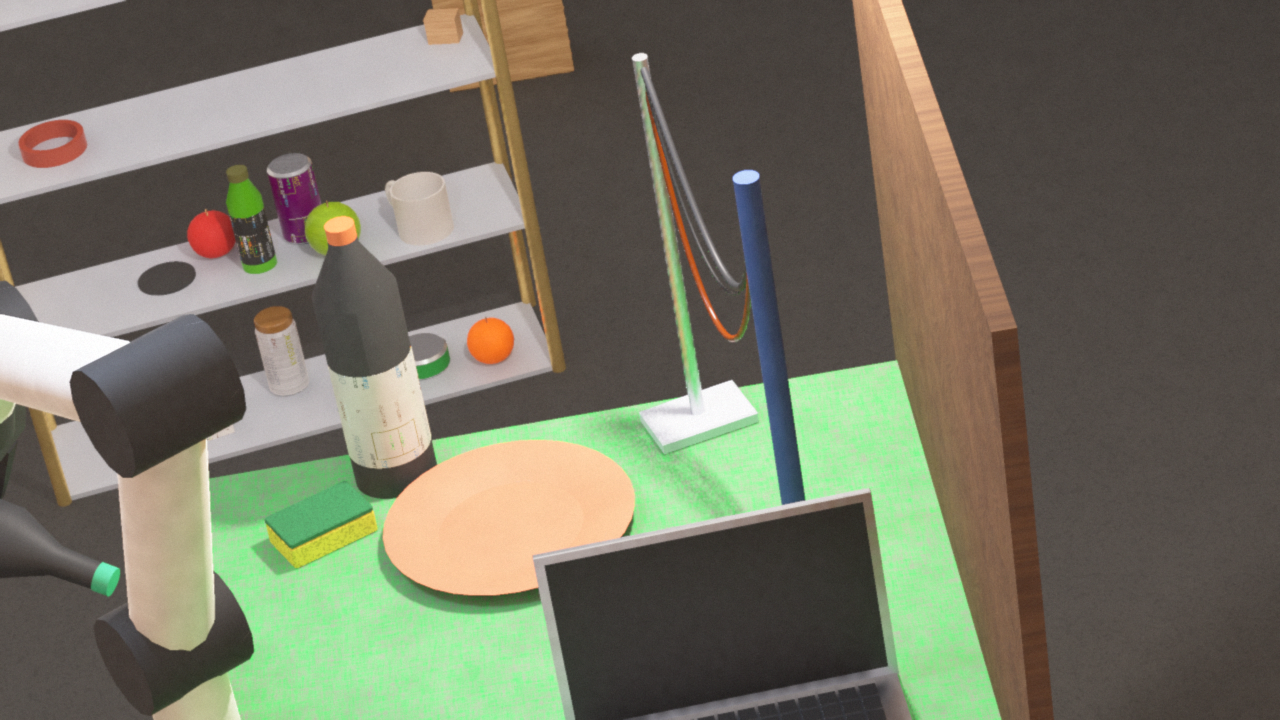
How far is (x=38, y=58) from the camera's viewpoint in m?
5.870

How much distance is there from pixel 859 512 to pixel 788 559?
0.078m

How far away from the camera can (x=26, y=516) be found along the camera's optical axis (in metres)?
3.176

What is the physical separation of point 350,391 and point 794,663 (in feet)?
1.945

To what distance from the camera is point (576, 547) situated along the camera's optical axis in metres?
2.852

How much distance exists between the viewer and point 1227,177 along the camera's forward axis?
16.177ft

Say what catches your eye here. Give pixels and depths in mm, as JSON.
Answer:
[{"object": "sponge", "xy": [321, 524], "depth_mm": 3225}, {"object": "plate", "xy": [504, 514], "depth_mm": 3241}]

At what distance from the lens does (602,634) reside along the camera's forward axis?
9.459 ft

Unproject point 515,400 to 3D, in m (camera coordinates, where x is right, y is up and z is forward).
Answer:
(-0.185, -0.060, 4.703)

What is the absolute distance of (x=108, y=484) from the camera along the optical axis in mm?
4661

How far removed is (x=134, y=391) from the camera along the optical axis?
99.00 inches

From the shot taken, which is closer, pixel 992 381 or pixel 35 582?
pixel 992 381

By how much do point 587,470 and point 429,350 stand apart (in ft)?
5.022

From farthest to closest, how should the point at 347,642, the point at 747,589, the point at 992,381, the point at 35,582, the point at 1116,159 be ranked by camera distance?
the point at 1116,159, the point at 35,582, the point at 347,642, the point at 747,589, the point at 992,381

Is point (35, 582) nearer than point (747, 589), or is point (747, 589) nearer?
point (747, 589)

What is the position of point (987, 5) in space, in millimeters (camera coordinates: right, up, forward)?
(605, 617, 5508)

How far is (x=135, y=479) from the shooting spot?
2.603 metres

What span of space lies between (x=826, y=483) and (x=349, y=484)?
49.5 cm
